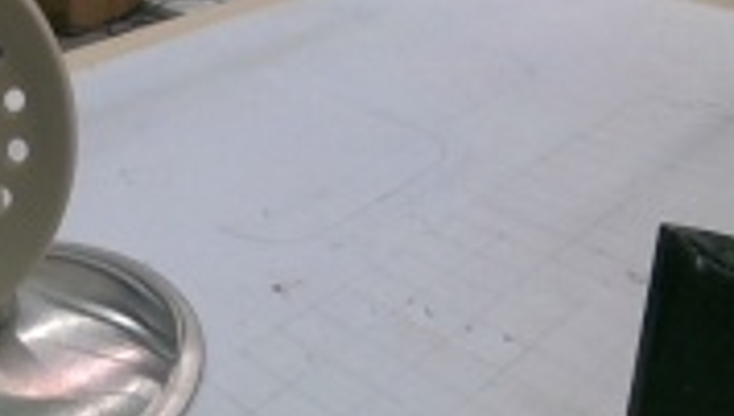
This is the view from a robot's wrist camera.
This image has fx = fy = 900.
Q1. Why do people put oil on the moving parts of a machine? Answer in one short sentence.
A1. Oil reduces friction so the parts move smoothly and wear out more slowly.

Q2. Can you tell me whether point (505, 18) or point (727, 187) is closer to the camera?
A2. Point (727, 187), I think.

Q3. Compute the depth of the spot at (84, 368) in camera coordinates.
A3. The spot at (84, 368) sits about 298 millimetres away.

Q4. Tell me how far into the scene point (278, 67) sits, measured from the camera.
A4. Approximately 561 millimetres.

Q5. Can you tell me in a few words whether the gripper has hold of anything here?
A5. Nothing that can be seen

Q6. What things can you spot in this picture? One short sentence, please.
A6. There is a shiny round metal object, a greyish-beige piece with holes, a black object and a marked white surface.

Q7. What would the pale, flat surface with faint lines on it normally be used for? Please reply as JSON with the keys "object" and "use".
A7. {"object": "white work surface", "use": "setting things down and working on them"}

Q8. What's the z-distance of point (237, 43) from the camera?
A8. I'd say 594 millimetres.

